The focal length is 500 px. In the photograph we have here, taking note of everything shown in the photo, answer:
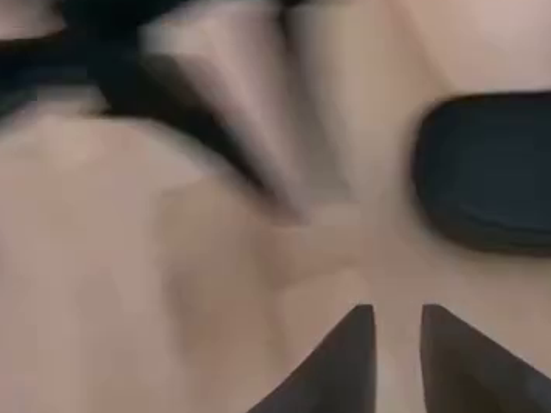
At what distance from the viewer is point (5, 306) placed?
273 mm

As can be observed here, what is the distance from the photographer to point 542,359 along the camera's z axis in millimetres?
211

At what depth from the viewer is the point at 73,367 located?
25.1cm

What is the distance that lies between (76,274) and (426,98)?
217mm

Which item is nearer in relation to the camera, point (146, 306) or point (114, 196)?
point (146, 306)

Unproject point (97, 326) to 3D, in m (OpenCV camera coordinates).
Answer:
(-0.085, 0.059, 0.259)

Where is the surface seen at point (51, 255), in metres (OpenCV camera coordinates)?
(-0.115, 0.026, 0.284)

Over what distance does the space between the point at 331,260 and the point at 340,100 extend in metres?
0.105

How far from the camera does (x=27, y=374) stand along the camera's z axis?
253 millimetres

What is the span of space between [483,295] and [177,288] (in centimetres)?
15.2

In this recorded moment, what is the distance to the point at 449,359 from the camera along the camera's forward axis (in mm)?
78

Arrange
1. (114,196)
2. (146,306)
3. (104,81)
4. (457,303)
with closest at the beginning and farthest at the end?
(104,81), (457,303), (146,306), (114,196)

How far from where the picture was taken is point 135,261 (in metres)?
0.274

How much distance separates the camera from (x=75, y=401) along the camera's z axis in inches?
9.54

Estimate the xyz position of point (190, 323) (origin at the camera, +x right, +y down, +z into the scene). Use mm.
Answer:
(-40, 57, 251)

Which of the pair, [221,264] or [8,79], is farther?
[221,264]

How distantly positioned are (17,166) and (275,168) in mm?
150

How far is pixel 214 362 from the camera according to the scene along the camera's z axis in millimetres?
239

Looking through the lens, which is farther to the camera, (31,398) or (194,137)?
(31,398)

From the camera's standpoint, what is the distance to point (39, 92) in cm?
17.0

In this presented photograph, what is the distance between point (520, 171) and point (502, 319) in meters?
0.072

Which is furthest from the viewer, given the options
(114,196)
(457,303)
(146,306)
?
(114,196)

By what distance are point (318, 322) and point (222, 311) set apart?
0.048 meters
